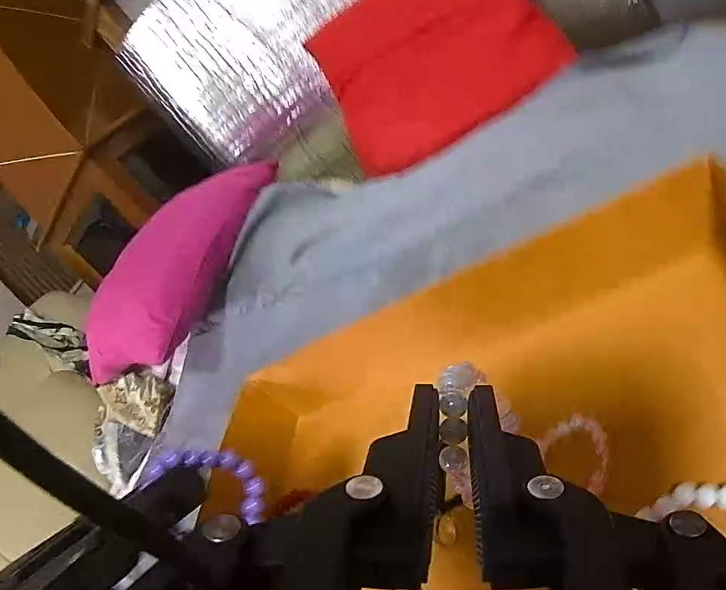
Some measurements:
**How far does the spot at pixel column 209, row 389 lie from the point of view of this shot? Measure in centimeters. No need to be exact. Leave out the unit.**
61

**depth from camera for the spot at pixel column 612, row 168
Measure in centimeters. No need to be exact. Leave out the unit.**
31

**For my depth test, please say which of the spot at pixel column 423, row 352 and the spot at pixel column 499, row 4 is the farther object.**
spot at pixel column 499, row 4

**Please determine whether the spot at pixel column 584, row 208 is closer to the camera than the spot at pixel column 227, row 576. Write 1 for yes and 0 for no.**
0

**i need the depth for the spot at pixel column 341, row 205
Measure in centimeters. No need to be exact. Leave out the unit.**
66

